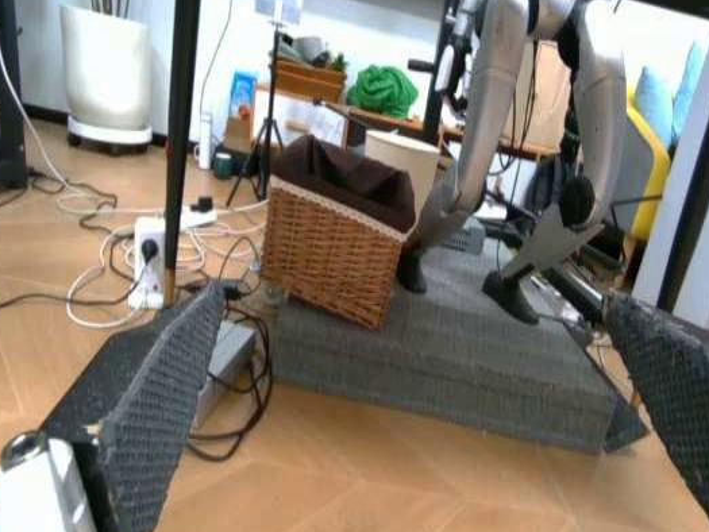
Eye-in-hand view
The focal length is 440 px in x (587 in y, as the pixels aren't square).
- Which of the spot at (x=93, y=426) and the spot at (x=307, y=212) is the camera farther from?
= spot at (x=307, y=212)
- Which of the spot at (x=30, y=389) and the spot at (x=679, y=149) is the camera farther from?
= spot at (x=679, y=149)
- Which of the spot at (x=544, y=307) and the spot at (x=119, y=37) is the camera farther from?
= spot at (x=119, y=37)
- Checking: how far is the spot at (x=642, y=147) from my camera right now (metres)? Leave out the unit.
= 2.0
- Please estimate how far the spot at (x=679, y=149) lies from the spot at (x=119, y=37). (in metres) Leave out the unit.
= 2.5
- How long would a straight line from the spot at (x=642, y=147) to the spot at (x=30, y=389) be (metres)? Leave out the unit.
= 2.4
